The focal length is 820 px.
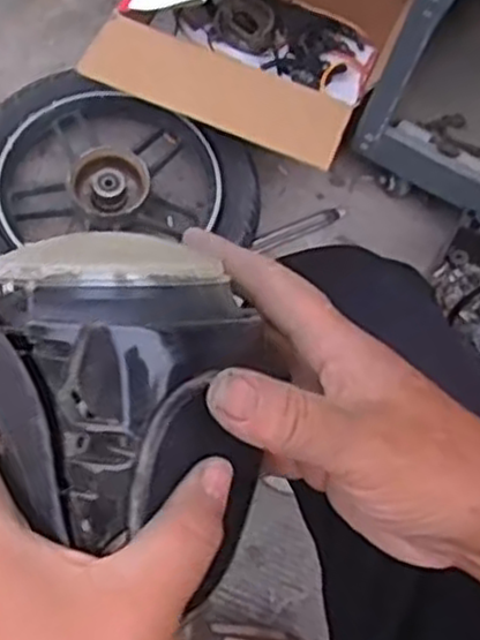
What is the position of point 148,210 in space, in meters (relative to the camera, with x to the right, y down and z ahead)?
(-0.112, -0.133, 0.984)

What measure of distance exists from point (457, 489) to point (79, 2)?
1.057m

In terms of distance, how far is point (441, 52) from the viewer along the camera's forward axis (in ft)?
3.551

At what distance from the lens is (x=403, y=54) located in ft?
2.818

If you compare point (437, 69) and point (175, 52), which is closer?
point (175, 52)

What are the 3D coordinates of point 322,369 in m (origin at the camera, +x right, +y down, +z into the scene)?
(0.031, 0.018, 0.317)

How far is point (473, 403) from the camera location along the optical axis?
0.498 m

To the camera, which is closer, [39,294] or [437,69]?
[39,294]

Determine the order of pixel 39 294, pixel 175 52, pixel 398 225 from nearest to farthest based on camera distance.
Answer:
pixel 39 294
pixel 175 52
pixel 398 225

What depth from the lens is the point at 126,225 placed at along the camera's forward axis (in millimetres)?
968

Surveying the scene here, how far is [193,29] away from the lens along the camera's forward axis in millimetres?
1130

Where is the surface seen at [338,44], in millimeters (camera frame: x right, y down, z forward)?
(137, -387, 1143)

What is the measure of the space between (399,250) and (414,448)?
79.6 cm

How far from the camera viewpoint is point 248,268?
1.107 ft

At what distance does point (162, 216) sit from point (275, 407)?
747 millimetres

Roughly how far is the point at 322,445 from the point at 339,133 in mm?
728

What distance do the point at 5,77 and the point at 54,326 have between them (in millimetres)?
915

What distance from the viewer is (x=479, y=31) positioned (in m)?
1.093

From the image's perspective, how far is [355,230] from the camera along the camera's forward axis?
41.36 inches

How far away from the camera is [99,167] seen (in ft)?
3.189

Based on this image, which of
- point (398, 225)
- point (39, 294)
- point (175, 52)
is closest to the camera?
point (39, 294)

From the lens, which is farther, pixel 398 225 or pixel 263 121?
pixel 398 225

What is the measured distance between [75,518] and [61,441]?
2.7cm
